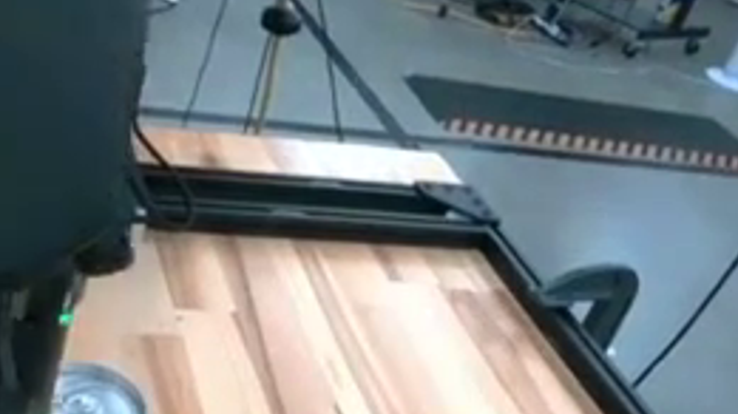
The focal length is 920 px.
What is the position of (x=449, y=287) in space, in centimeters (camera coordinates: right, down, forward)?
(6.2, 6.7, 76.8)

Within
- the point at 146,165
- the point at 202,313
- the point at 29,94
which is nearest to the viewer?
the point at 29,94

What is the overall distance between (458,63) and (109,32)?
401.8cm

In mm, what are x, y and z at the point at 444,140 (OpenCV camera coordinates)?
(240, -220, 3335)

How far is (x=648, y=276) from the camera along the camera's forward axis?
286.9 cm

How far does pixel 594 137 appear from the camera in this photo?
3.759 metres

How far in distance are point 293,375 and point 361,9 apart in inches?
153.92

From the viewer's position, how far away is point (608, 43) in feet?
16.298

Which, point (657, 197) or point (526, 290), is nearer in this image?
point (526, 290)

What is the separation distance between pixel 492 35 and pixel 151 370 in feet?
13.659

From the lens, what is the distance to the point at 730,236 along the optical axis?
328.7cm

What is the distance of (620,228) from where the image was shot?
3.113 m

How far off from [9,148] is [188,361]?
19.08 inches

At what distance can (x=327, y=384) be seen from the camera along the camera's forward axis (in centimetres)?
60.8

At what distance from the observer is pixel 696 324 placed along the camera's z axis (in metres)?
2.692

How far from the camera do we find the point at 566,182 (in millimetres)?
3314

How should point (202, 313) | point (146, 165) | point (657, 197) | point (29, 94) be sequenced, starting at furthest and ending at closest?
1. point (657, 197)
2. point (146, 165)
3. point (202, 313)
4. point (29, 94)

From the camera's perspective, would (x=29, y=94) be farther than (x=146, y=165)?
No

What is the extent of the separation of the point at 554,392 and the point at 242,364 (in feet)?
0.760

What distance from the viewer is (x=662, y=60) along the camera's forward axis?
16.288 feet

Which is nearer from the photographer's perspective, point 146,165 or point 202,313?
point 202,313

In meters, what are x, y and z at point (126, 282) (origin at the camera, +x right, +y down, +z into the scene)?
(-0.173, 0.053, 0.637)
